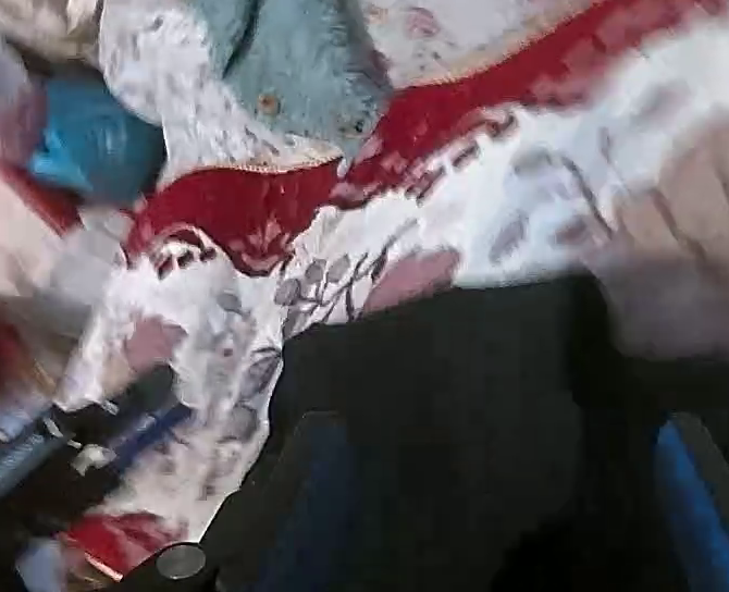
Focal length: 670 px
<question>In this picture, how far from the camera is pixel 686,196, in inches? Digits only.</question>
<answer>8.3</answer>
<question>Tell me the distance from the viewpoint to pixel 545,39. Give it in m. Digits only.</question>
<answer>0.419</answer>
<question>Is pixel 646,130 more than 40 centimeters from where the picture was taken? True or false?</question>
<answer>false</answer>
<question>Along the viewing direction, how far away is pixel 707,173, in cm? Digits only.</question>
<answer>20.6</answer>
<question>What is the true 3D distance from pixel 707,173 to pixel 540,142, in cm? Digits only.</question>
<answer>13.6</answer>
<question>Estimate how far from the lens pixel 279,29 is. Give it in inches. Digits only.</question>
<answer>24.1</answer>
